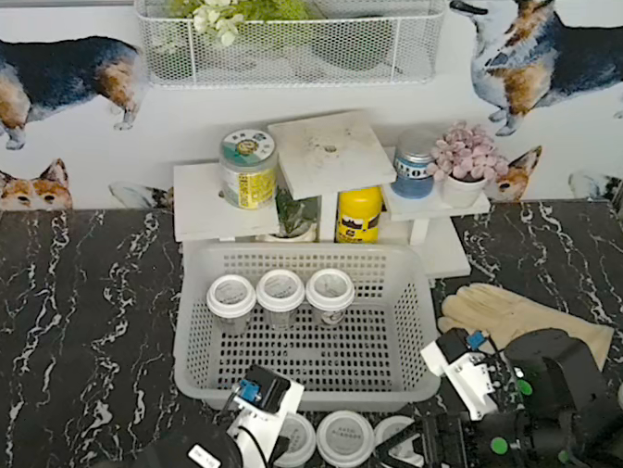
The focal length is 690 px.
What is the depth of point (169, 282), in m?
1.147
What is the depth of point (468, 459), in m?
0.645
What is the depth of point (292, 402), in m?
0.585
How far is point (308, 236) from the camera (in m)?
1.085
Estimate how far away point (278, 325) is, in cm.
105.4
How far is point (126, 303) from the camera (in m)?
1.110
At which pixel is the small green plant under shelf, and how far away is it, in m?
(296, 216), 1.121 m
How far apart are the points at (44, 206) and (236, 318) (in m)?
0.477
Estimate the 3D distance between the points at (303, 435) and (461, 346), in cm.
28.2
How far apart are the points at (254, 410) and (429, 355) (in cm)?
22.6
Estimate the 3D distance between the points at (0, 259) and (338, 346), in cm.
59.0
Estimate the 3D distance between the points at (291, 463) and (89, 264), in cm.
51.5
